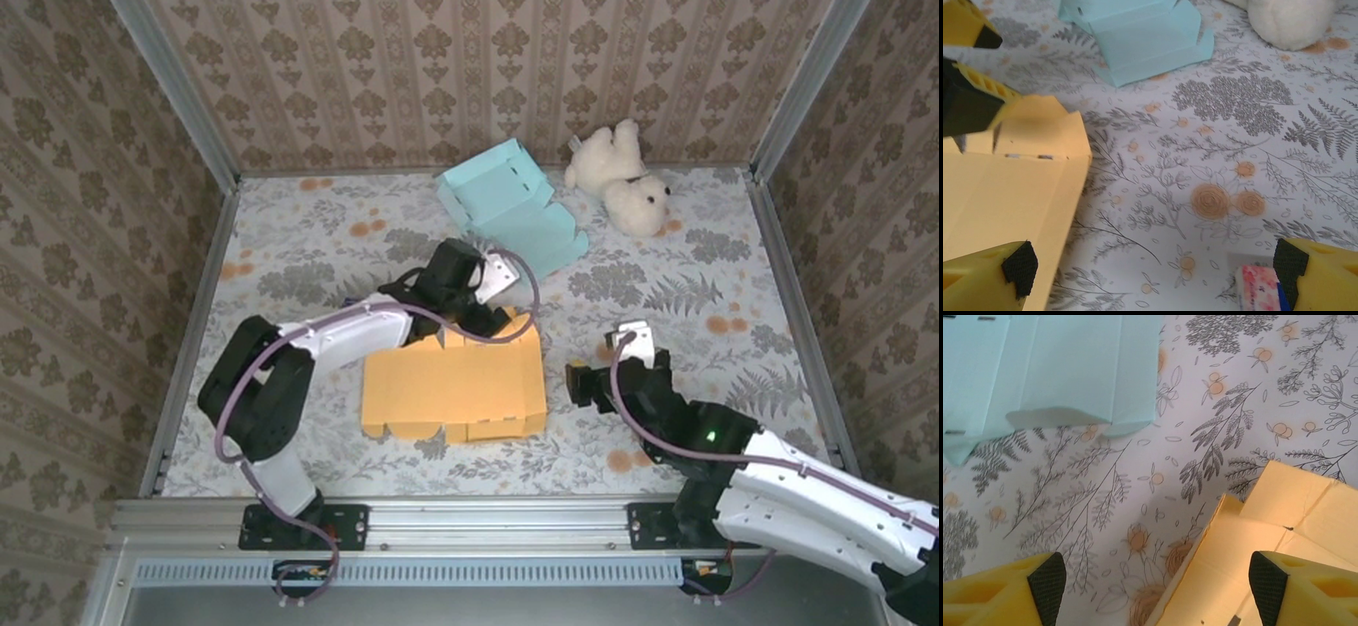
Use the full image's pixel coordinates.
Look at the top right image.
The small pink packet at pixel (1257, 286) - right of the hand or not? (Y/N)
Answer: Y.
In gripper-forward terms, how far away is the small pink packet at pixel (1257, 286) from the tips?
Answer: 2.5 inches.
